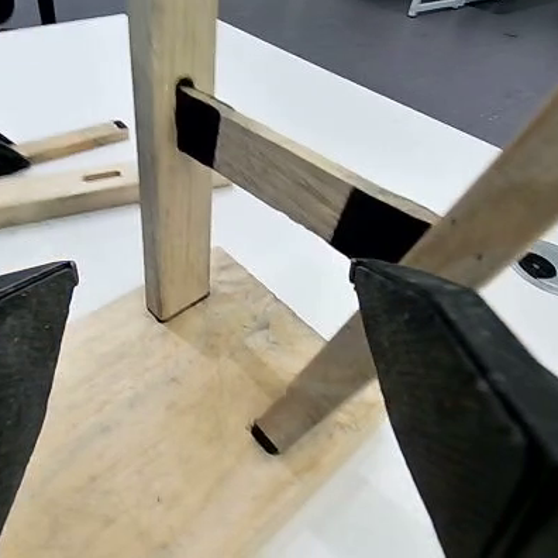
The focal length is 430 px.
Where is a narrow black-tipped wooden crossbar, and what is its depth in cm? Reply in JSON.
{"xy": [357, 216], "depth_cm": 13.9}
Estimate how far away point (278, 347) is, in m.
0.225
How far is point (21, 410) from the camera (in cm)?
7.6
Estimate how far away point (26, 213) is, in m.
0.321
